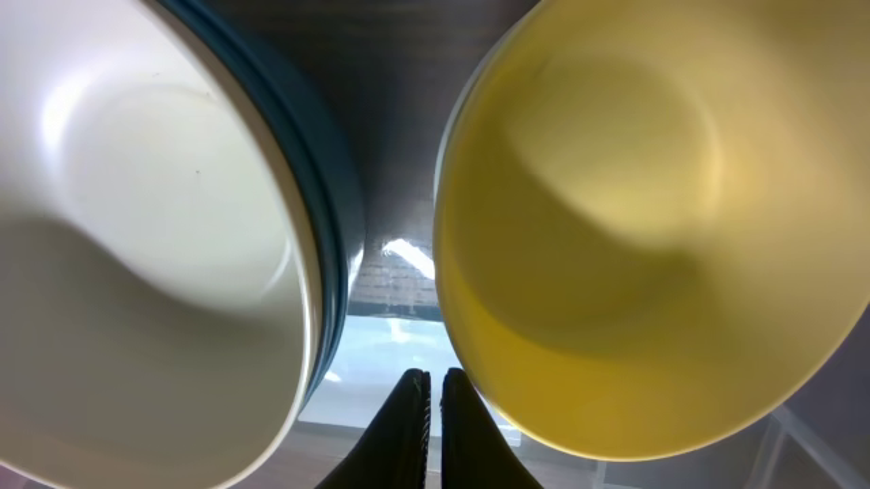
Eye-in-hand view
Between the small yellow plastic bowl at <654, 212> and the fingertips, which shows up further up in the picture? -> the small yellow plastic bowl at <654, 212>
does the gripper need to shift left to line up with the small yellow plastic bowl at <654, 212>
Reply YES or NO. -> NO
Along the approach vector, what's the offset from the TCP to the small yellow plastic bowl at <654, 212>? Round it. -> 0.07 m
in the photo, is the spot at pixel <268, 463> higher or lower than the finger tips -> lower
